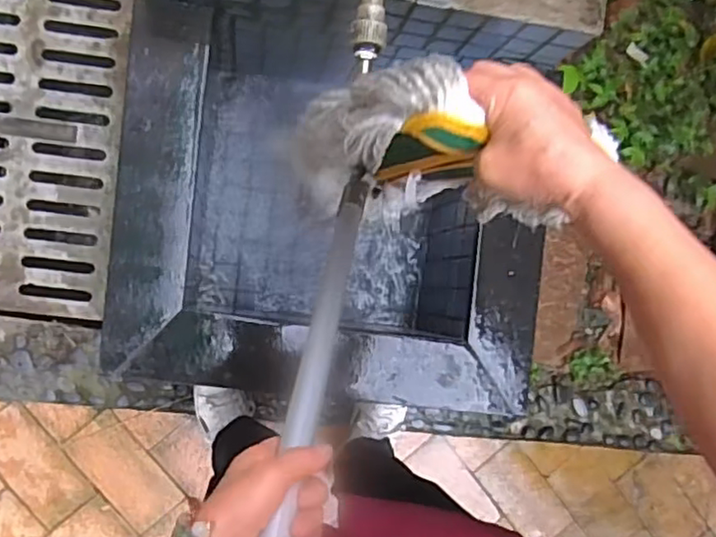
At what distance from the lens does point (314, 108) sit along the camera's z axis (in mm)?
539

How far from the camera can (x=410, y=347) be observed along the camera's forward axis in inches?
37.51

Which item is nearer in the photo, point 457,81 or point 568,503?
point 457,81

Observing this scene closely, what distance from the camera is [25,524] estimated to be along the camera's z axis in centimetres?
113.3

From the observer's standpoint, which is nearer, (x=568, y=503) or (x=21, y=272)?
(x=21, y=272)

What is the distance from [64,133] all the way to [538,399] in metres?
1.076

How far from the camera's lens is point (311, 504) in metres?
0.409

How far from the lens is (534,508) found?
4.438ft

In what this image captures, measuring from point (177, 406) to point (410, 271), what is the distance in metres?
0.517

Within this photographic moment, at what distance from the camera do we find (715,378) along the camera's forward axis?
326 mm

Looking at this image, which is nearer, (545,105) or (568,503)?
(545,105)

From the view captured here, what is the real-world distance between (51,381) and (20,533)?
0.288 m

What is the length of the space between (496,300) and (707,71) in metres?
0.799

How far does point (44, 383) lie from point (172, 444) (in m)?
0.261

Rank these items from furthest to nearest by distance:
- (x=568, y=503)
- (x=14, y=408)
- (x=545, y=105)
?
(x=568, y=503), (x=14, y=408), (x=545, y=105)

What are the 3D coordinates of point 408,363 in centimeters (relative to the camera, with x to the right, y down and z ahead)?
(7.4, 14.5, 95.2)

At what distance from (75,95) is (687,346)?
3.760 feet

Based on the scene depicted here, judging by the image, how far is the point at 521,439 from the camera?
1339 millimetres

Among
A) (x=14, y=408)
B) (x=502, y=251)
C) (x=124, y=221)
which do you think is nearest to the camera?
(x=124, y=221)

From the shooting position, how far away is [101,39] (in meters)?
1.181

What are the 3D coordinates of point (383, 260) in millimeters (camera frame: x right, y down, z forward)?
(47, -12, 1233)

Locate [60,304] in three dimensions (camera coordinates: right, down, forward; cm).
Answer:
(-55.6, 6.9, 116.5)

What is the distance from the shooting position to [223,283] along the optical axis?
118.6 cm
